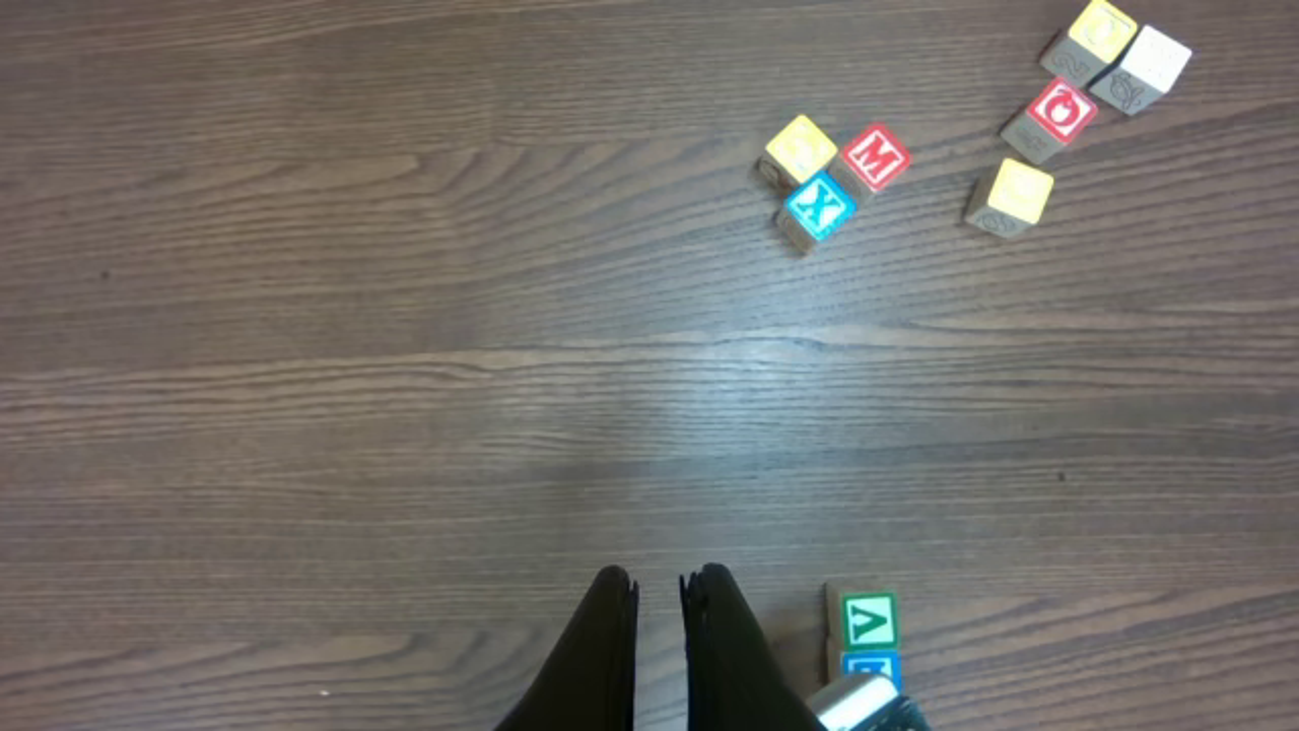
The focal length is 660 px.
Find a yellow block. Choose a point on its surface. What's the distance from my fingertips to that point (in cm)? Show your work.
Where the fingertips would meet: at (645, 600), depth ~ 9.5 cm
Yellow block: at (800, 149), depth ~ 36.7 cm
Forward = object depth - fingertip depth = 36.7 - 9.5 = 27.2 cm
Right of the fingertips ~ 8.4 cm
Down from the fingertips ~ -15.5 cm
Distance = sqrt(forward**2 + right**2 + down**2) = sqrt(27.2**2 + 8.4**2 + (-15.5)**2) = 32.4 cm
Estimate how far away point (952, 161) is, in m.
0.397
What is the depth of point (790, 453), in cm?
38.2
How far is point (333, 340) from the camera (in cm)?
39.1
